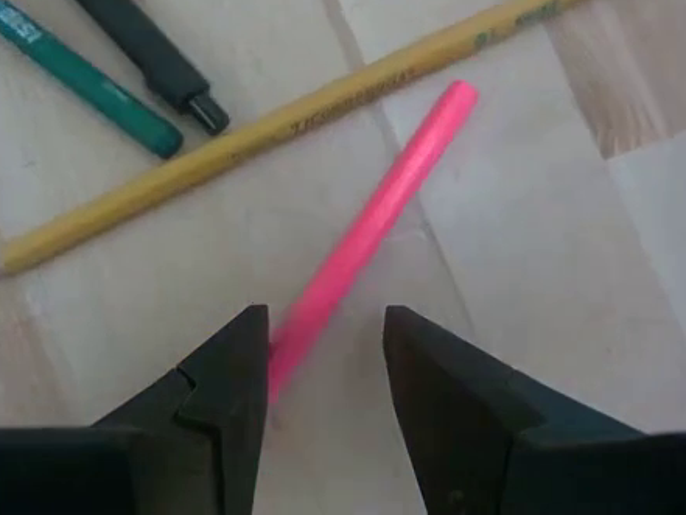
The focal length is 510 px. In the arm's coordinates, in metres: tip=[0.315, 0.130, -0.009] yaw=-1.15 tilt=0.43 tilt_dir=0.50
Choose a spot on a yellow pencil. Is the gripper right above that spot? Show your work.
Yellow pencil: at (294, 119)
Going straight down, the gripper lands at: (327, 323)
Gap right in the picture ≈ -0.007 m
Gap up in the picture ≈ 0.046 m
Picture right, in the arm's axes = (cos(yaw), sin(yaw)) = (cos(-1.15), sin(-1.15)) = (0.408, -0.913)
Picture up, in the arm's axes = (-sin(yaw), cos(yaw)) = (0.913, 0.408)
Move = gap right × picture right + gap up × picture up = -0.007 × (0.408, -0.913) + 0.046 × (0.913, 0.408) = (0.039, 0.025) m
Goal = tip + move = (0.315, 0.130) + (0.039, 0.025) = (0.354, 0.155) m
Length of the move = √(0.039² + 0.025²) = 0.046 m
Lined up (within 0.02 m)? 0.046 ≥ 0.02, so no
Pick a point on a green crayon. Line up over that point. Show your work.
Green crayon: at (38, 50)
Going straight down, the gripper lands at: (327, 323)
Gap right in the picture ≈ -0.066 m
Gap up in the picture ≈ 0.063 m
Picture right, in the arm's axes = (cos(yaw), sin(yaw)) = (cos(-1.15), sin(-1.15)) = (0.408, -0.913)
Picture up, in the arm's axes = (-sin(yaw), cos(yaw)) = (0.913, 0.408)
Move = gap right × picture right + gap up × picture up = -0.066 × (0.408, -0.913) + 0.063 × (0.913, 0.408) = (0.031, 0.086) m
Goal = tip + move = (0.315, 0.130) + (0.031, 0.086) = (0.346, 0.216) m
Length of the move = √(0.031² + 0.086²) = 0.091 m
Lined up to begin with (within 0.02 m)? 0.091 ≥ 0.02, so no
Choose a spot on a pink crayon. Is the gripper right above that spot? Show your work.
Pink crayon: at (380, 235)
Going straight down, the gripper lands at: (327, 323)
Gap right in the picture ≈ 0.012 m
Gap up in the picture ≈ 0.020 m
Picture right, in the arm's axes = (cos(yaw), sin(yaw)) = (cos(-1.15), sin(-1.15)) = (0.408, -0.913)
Picture up, in the arm's axes = (-sin(yaw), cos(yaw)) = (0.913, 0.408)
Move = gap right × picture right + gap up × picture up = 0.012 × (0.408, -0.913) + 0.020 × (0.913, 0.408) = (0.023, -0.003) m
Goal = tip + move = (0.315, 0.130) + (0.023, -0.003) = (0.338, 0.127) m
Length of the move = √(0.023² + (-0.003)²) = 0.023 m
Lined up (within 0.02 m)? 0.023 ≥ 0.02, so no
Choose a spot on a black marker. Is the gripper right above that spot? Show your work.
Black marker: at (129, 41)
Going straight down, the gripper lands at: (327, 323)
Gap right in the picture ≈ -0.044 m
Gap up in the picture ≈ 0.065 m
Picture right, in the arm's axes = (cos(yaw), sin(yaw)) = (cos(-1.15), sin(-1.15)) = (0.408, -0.913)
Picture up, in the arm's axes = (-sin(yaw), cos(yaw)) = (0.913, 0.408)
Move = gap right × picture right + gap up × picture up = -0.044 × (0.408, -0.913) + 0.065 × (0.913, 0.408) = (0.041, 0.067) m
Goal = tip + move = (0.315, 0.130) + (0.041, 0.067) = (0.356, 0.197) m
Length of the move = √(0.041² + 0.067²) = 0.079 m
Lined up (within 0.02 m)? 0.079 ≥ 0.02, so no
